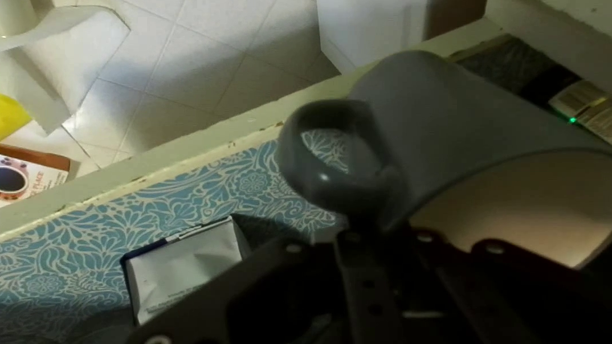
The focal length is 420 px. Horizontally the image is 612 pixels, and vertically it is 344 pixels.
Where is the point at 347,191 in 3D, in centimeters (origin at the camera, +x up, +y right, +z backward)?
(-0.6, 1.3, -13.3)

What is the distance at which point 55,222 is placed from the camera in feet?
0.696

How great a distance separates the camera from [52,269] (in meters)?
0.232

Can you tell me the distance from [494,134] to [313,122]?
6.9 centimetres

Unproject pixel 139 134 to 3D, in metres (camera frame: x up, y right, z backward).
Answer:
(0.056, -0.250, -0.617)

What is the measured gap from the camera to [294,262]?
0.114 m

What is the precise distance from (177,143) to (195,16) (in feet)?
1.190

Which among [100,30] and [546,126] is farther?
[100,30]

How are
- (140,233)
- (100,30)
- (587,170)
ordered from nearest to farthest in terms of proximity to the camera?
(587,170), (140,233), (100,30)

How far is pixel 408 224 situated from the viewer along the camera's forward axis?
14.0cm

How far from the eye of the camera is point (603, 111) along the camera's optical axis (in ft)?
0.832

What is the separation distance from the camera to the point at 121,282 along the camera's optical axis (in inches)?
10.32

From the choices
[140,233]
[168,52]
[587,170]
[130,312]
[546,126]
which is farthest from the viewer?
[168,52]

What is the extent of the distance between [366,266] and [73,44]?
517 millimetres

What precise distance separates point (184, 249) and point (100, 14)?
14.68 inches

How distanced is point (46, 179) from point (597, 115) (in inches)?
24.73

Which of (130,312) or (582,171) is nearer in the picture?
(582,171)

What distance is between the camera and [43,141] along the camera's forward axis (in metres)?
0.562

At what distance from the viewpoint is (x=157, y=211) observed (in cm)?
23.5

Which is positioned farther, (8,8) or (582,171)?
(8,8)

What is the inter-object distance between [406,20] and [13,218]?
329mm

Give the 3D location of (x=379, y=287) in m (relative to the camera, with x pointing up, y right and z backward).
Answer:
(-0.027, 0.017, -0.097)

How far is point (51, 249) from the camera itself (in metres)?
0.222
